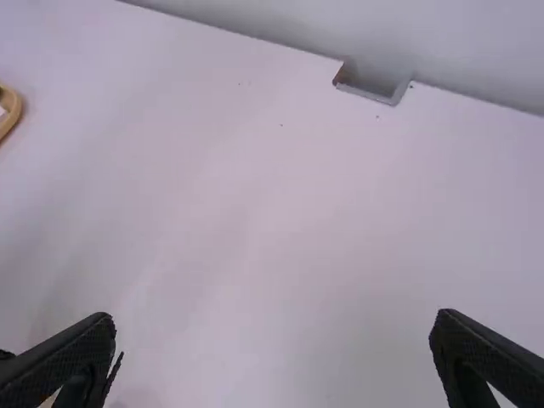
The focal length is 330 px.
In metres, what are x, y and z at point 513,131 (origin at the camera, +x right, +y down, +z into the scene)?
(0.190, -0.061, 0.261)

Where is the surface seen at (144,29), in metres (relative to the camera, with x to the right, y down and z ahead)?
(-0.160, -0.221, 0.409)

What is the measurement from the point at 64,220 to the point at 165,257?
0.122 m

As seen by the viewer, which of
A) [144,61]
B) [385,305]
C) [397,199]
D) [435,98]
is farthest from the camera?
[144,61]

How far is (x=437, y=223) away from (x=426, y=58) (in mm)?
156

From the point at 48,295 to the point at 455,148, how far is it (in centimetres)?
37.0

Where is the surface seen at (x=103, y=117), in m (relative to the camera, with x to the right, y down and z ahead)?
(-0.187, -0.099, 0.365)

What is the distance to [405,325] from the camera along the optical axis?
0.740 feet

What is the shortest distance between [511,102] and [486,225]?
0.129 m

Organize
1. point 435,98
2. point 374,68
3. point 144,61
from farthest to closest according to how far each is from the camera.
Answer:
point 144,61, point 374,68, point 435,98

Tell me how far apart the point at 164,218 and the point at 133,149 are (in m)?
0.091

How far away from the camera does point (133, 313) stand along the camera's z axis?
271 millimetres

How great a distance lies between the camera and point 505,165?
0.252 metres

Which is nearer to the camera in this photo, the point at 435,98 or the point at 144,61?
the point at 435,98

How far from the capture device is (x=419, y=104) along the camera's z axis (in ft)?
0.945

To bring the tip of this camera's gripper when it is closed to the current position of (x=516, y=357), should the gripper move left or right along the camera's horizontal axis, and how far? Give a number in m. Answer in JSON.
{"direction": "right", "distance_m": 0.047}

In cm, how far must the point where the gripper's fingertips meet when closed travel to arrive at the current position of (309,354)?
15.4

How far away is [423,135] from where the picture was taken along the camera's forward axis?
0.276 meters

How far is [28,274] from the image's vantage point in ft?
1.009

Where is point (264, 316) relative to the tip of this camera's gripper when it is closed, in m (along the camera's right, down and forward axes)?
(-0.007, 0.046, 0.153)

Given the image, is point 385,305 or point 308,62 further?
point 308,62

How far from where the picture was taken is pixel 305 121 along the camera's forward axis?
0.307 m

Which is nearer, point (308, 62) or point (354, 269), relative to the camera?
point (354, 269)

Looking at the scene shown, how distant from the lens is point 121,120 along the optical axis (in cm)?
35.7

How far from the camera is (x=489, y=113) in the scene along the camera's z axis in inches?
10.69

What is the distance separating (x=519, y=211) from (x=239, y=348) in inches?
8.90

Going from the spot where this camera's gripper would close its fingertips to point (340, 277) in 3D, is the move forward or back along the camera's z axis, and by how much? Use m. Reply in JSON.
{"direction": "forward", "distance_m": 0.152}
